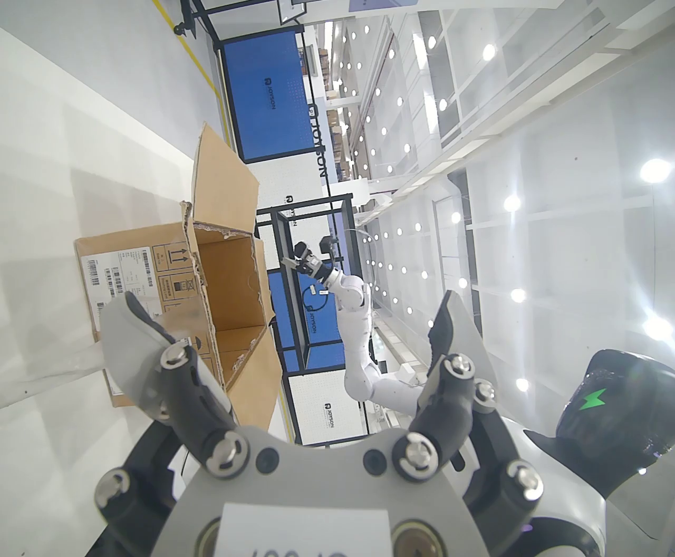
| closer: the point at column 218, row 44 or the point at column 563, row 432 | The point at column 563, row 432. |
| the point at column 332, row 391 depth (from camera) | 3.25 meters. |
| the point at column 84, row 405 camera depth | 0.29 meters. |
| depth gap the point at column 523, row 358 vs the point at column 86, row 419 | 4.00 meters. |
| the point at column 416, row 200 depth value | 5.90 meters. |
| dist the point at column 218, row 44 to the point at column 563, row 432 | 4.44 meters. |
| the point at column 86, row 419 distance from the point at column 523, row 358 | 5.66 meters. |
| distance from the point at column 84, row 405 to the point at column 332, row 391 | 3.25 meters. |
